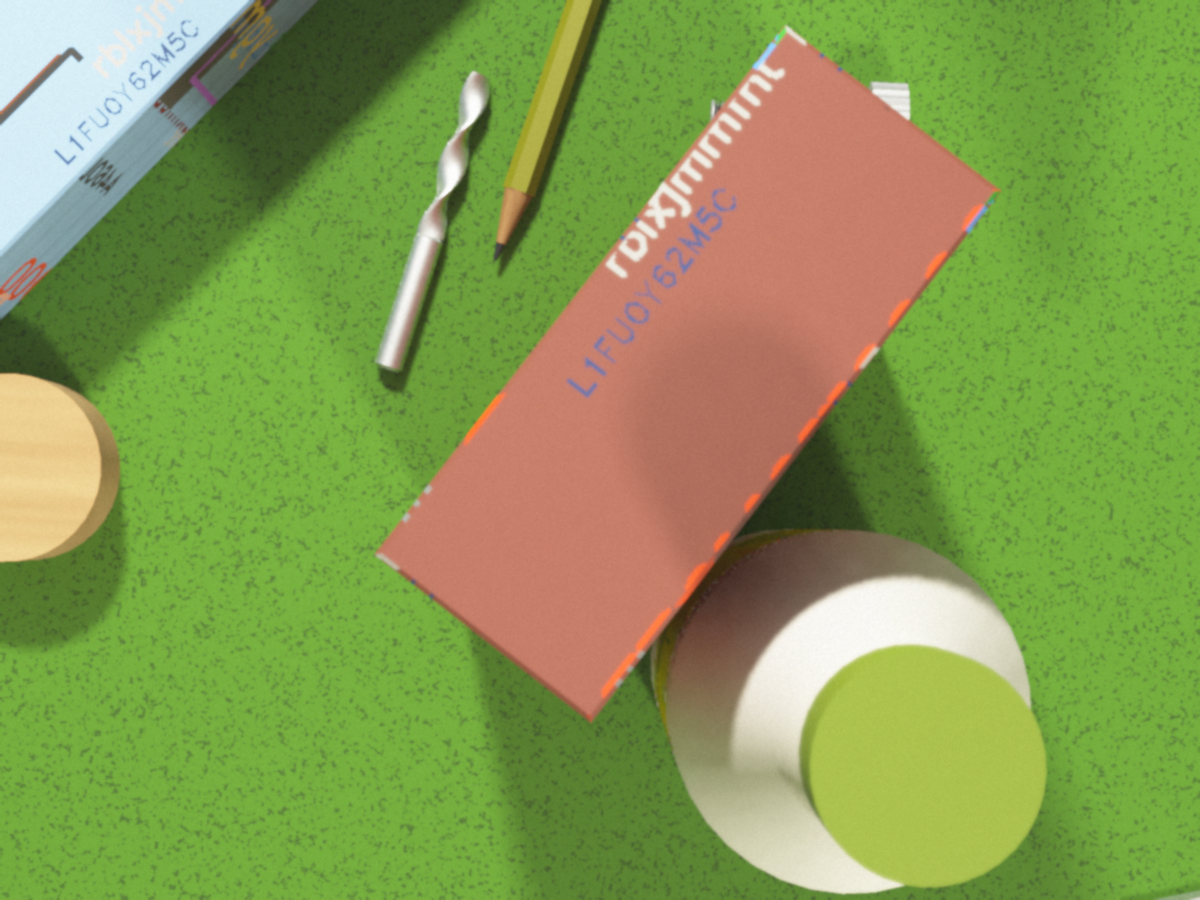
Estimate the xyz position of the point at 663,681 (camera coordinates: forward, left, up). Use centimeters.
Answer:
(43.2, -1.2, -4.2)

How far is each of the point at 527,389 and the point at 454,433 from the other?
183 mm

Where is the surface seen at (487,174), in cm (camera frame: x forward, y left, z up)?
(53.6, 2.5, 6.2)

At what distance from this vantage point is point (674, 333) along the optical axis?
0.353 meters

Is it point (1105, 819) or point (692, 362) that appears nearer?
point (692, 362)

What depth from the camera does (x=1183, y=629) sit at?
53.3 centimetres

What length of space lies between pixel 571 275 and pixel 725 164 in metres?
0.184

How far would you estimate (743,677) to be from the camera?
1.210 ft

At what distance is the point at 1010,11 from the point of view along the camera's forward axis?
0.537m

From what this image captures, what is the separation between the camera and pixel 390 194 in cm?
53.6

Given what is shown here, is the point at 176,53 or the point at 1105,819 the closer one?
the point at 176,53

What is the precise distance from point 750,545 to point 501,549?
0.348ft

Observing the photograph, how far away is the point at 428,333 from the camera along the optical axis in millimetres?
535

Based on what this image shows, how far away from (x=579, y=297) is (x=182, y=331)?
20.3 cm

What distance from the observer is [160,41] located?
19.54 inches

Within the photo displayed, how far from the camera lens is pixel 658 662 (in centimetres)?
47.3
